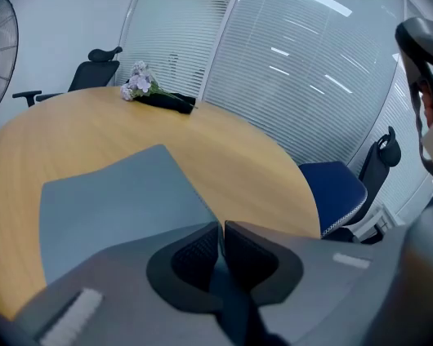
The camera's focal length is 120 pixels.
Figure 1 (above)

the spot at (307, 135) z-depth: 24.5 inches
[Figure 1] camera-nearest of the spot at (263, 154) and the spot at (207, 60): the spot at (263, 154)
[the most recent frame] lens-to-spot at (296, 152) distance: 27.5 inches
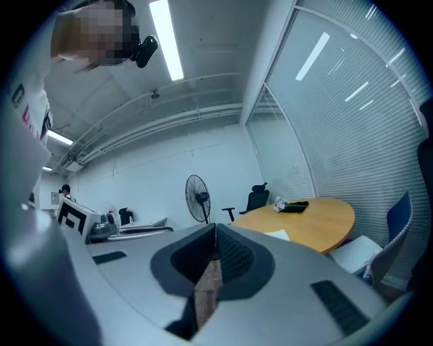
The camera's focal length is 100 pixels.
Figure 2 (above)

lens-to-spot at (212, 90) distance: 82.4 inches
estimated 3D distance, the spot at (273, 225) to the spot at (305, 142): 36.7 inches
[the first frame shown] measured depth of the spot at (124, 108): 11.6 inches
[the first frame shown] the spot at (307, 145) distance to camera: 25.6 inches
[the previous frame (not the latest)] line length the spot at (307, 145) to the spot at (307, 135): 2.5 inches
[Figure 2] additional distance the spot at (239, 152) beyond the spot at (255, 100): 33.2 inches
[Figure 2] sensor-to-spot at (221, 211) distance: 82.0 inches
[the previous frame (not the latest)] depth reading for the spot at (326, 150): 24.1 inches
